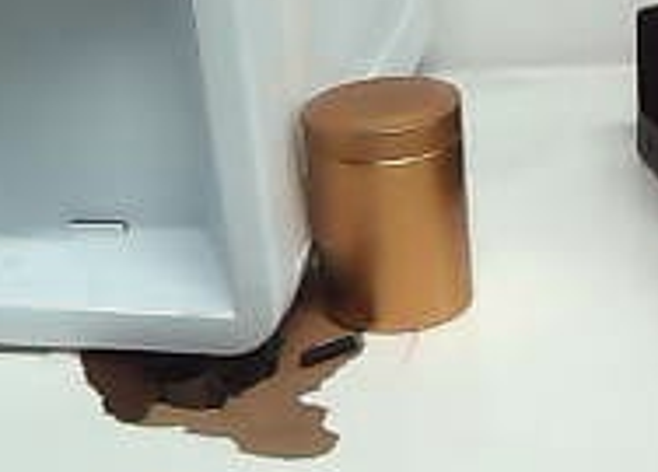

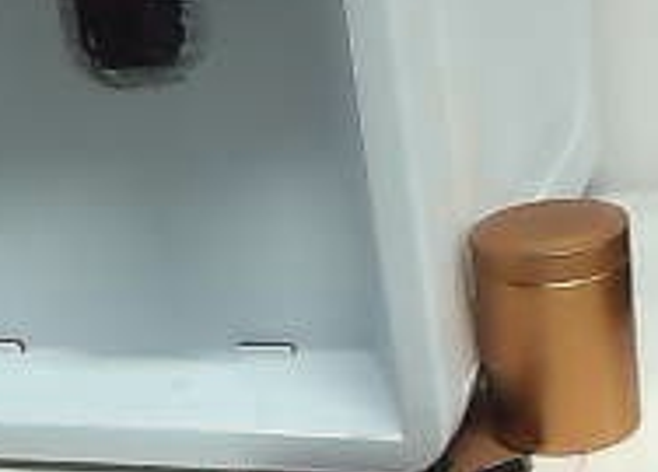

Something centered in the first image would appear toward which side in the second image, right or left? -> Right
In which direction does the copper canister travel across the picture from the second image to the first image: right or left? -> Left
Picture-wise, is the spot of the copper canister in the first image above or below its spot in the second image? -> Above
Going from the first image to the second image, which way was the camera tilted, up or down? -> Up
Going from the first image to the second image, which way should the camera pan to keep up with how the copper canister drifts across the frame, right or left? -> Right
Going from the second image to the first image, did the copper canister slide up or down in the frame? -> Up
